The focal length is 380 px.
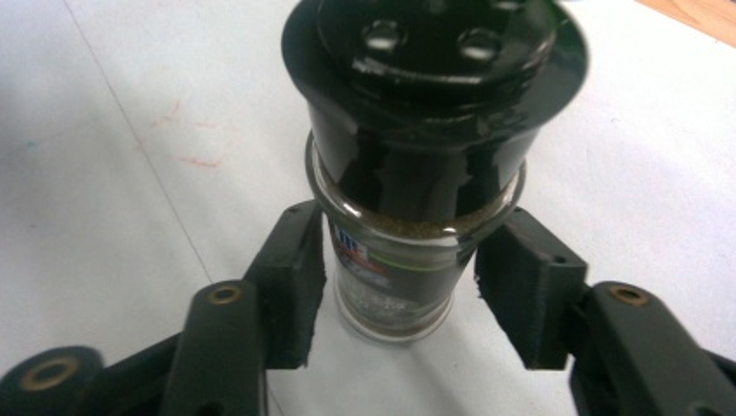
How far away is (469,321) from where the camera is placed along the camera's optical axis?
0.13 m

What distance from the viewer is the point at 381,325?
9.8cm

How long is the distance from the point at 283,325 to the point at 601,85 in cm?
20.7

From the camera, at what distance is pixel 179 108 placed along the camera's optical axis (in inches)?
7.44

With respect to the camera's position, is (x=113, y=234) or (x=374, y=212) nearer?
(x=374, y=212)

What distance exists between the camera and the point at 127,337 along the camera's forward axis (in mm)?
129

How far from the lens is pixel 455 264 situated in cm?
6.8

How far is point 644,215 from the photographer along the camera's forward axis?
15.5cm

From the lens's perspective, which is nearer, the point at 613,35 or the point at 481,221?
the point at 481,221

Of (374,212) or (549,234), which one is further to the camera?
(549,234)

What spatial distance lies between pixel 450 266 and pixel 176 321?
0.11 metres

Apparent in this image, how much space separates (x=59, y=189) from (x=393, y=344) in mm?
156

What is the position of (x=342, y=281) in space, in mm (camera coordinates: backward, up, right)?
(-93, -18, -6)

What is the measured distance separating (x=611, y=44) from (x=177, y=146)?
0.24 m

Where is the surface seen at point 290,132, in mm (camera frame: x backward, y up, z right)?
(-180, 36, -36)

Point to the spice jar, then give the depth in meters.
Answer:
(394, 260), 0.063 meters

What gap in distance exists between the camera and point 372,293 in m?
0.08

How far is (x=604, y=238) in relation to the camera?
0.490ft
